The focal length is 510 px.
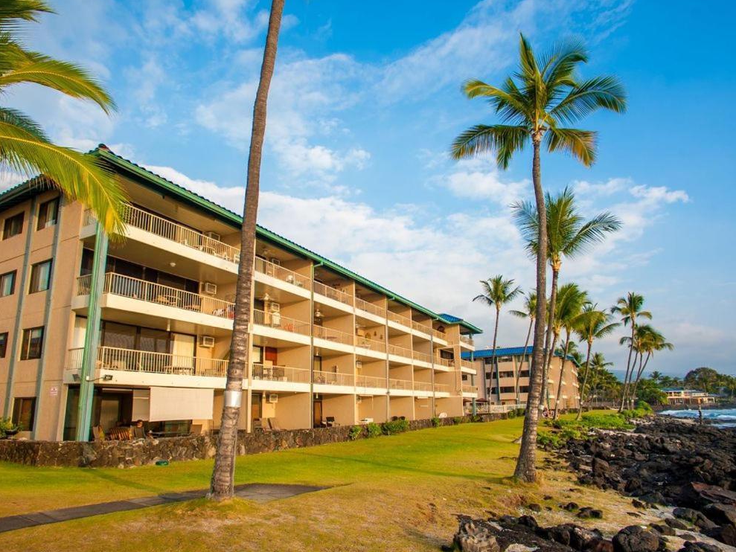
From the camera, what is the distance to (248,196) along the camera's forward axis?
1077 cm

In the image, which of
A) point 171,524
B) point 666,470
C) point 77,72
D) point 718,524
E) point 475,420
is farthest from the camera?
point 475,420

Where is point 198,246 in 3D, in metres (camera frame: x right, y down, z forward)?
(-8.09, -1.39, 24.52)

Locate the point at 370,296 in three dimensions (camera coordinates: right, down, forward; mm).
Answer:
(190, 1716, 42709)

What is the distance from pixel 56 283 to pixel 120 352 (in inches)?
146

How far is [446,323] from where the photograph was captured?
55.8 metres

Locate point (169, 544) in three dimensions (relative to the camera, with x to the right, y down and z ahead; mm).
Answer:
(-2943, 3988, 7587)

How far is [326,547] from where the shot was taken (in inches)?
323

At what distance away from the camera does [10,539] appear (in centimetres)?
755

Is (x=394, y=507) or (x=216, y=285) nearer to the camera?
(x=394, y=507)

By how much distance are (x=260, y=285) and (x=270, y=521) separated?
20.5 metres

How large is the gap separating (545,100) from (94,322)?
17450 millimetres

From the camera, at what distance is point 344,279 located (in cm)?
3722

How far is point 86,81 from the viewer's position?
10.1m

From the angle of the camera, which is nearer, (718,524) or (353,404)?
(718,524)

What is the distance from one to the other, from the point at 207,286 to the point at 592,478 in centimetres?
1967

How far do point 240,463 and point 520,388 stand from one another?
2692 inches

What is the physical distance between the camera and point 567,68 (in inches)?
642

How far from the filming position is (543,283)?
16143 mm

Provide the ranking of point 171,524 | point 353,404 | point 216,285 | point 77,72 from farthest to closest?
1. point 353,404
2. point 216,285
3. point 77,72
4. point 171,524

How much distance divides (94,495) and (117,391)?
35.1 ft

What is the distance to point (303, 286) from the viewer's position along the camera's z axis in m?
31.6

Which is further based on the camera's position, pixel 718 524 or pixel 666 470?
pixel 666 470
